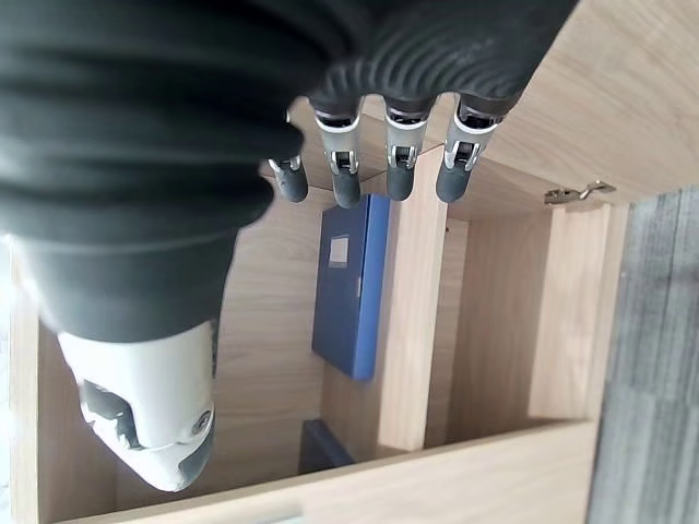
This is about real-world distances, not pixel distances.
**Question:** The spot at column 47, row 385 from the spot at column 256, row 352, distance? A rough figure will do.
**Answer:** approx. 44cm

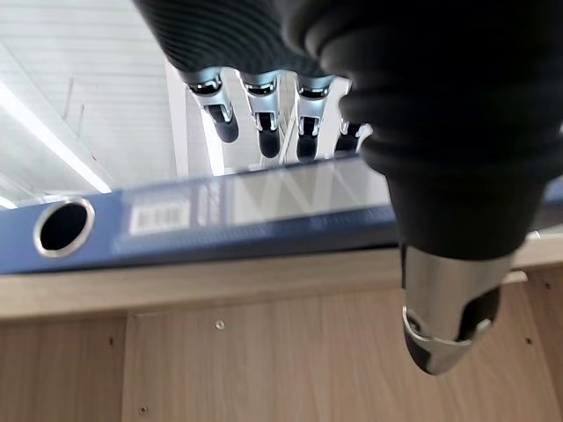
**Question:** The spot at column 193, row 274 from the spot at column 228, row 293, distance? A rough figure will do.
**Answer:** approx. 2cm

